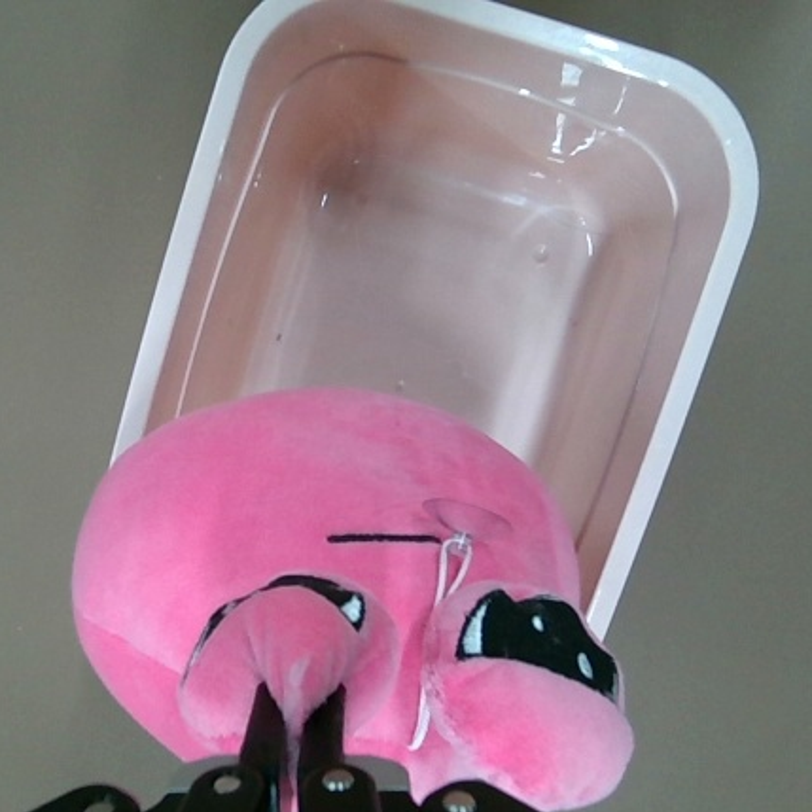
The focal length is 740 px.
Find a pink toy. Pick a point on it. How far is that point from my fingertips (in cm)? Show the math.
Where the fingertips would meet: pixel (300, 724), depth ~ 16.4 cm
Pink toy: pixel (313, 540), depth ~ 20.7 cm
Forward = object depth - fingertip depth = 20.7 - 16.4 = 4.3 cm
Right of the fingertips ~ 0.1 cm
Down from the fingertips ~ -3.6 cm
Total distance = sqrt(forward**2 + right**2 + down**2) = sqrt(4.3**2 + 0.1**2 + (-3.6)**2) = 5.6 cm
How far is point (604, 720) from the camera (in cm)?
17.2
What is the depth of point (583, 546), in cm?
35.9
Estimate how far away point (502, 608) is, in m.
0.183
